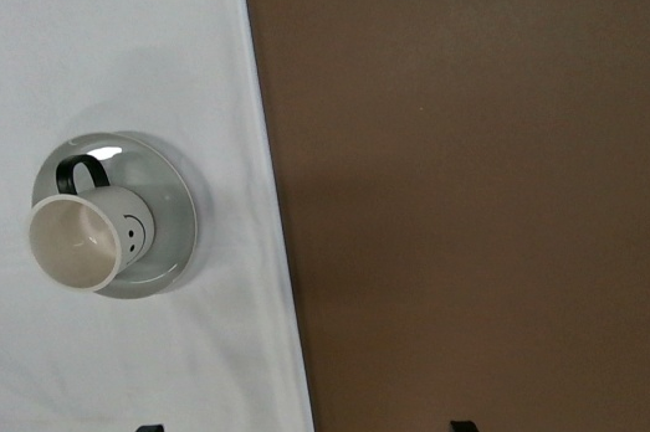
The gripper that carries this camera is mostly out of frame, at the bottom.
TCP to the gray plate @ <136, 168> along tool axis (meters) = 0.351
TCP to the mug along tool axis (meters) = 0.352
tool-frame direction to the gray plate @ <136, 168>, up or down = up
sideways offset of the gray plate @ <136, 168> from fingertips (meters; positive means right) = -0.198
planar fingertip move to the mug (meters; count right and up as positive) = (-0.250, 0.042)
